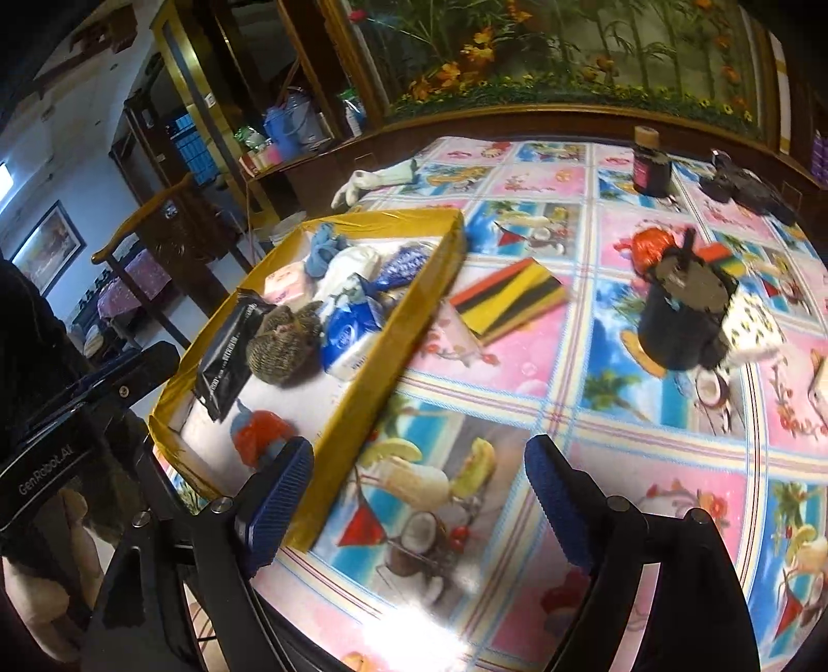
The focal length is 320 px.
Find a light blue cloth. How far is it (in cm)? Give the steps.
Pixel: (324, 248)
Edge pixels: (304, 272), (335, 234)
Span in pixels = √((335 − 304)² + (272 − 234)²) = 49 px
Actual span ≈ 5.8 cm
Depth = focal length × actual span / span in pixels = 320 × 5.8 / 49 = 37.9 cm
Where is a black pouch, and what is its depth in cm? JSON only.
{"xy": [228, 349], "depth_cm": 28.1}
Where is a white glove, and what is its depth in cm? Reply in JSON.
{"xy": [373, 181], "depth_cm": 50.3}
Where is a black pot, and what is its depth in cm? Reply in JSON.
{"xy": [683, 326], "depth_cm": 15.4}
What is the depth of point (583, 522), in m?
0.07
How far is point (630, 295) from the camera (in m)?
0.23
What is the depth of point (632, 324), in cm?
21.3
